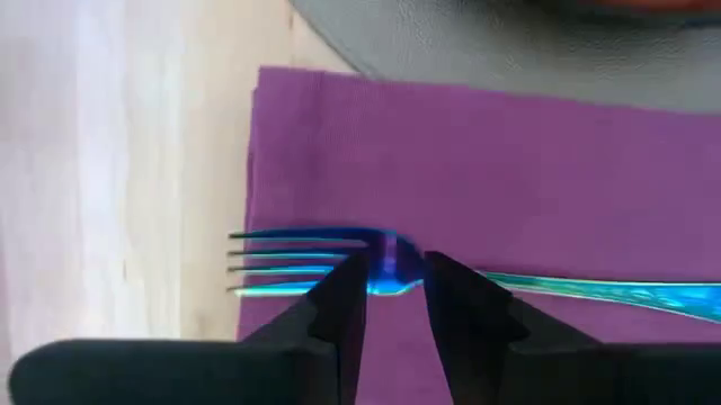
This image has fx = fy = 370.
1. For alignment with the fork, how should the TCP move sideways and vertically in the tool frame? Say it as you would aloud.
right: one hundred eight millimetres, then down: twenty-two millimetres
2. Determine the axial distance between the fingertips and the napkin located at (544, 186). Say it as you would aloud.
thirty-three millimetres
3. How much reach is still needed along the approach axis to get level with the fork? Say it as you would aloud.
seventeen millimetres
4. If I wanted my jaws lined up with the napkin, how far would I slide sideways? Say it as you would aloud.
right: fifty-seven millimetres
